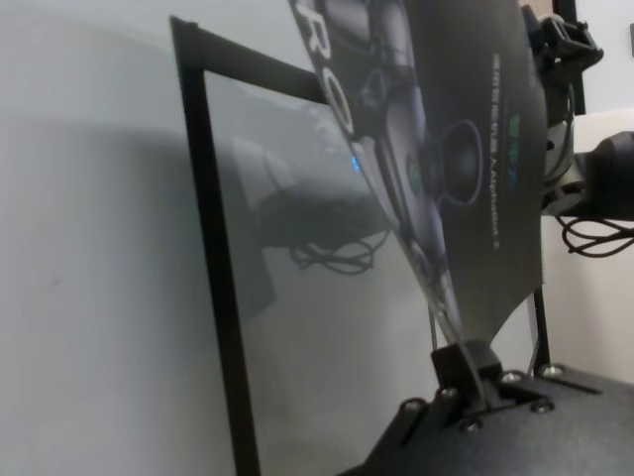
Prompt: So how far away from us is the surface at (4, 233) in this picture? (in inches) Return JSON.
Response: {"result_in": 8.0}

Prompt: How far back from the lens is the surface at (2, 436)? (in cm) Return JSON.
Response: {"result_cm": 19.7}

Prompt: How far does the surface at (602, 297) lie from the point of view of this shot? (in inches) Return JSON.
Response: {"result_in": 52.8}

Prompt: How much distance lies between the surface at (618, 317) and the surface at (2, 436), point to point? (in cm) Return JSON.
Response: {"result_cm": 137.1}

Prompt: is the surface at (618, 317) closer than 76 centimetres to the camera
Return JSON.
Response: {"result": false}

